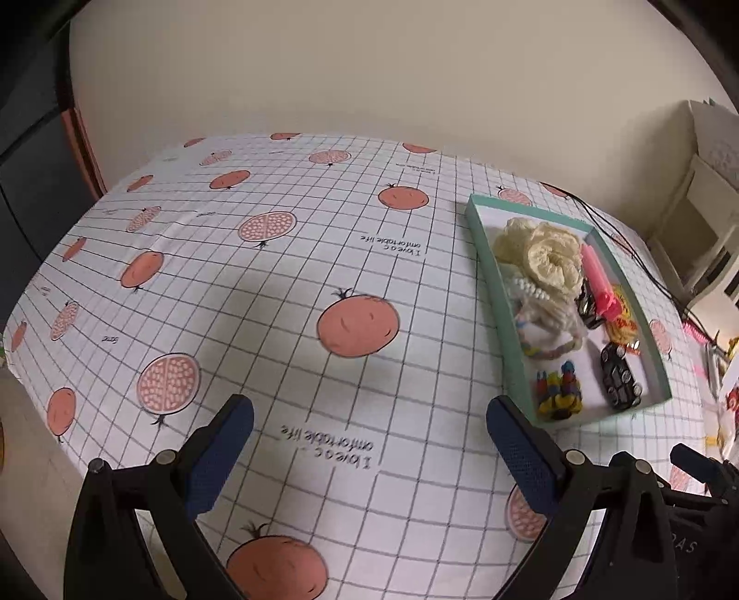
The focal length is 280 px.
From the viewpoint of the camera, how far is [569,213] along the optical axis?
0.403 metres

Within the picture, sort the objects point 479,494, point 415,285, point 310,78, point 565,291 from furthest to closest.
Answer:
1. point 310,78
2. point 415,285
3. point 565,291
4. point 479,494

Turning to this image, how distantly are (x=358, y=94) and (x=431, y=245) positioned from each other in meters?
0.414

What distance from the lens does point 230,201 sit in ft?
1.166

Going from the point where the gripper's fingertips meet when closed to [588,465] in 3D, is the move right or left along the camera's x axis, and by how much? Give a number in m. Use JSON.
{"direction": "right", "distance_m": 0.063}

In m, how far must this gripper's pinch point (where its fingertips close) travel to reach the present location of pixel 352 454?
0.081

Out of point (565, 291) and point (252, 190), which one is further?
point (252, 190)

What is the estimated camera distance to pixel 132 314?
23.7cm

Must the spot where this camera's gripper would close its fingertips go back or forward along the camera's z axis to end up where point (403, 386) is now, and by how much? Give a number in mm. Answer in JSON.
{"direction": "forward", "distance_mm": 83}

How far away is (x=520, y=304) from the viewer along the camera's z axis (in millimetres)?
249

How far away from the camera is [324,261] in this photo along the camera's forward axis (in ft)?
0.941

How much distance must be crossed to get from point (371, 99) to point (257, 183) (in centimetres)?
30.3

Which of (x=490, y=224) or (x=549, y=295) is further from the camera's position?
(x=490, y=224)

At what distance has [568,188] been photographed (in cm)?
46.8

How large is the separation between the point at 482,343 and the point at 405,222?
0.177m

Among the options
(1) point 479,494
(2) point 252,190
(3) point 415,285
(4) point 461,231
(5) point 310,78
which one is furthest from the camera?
(5) point 310,78

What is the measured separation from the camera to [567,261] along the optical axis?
21.9 cm

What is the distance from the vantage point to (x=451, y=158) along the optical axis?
46.8 centimetres

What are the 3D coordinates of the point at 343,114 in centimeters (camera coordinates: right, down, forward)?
(-5.2, -43.2, 49.0)

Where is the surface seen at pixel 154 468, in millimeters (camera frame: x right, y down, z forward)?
(-60, 43, 55)

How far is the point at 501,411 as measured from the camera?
96 millimetres

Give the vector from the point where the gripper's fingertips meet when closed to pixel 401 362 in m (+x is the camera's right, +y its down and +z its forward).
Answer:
(0.027, 0.001, 0.095)

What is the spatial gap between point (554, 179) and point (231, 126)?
78.2 centimetres

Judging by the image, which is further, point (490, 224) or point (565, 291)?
point (490, 224)

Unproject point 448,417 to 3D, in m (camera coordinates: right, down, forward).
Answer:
(0.061, 0.076, 0.200)

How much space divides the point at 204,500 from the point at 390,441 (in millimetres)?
148

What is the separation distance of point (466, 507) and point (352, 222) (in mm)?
314
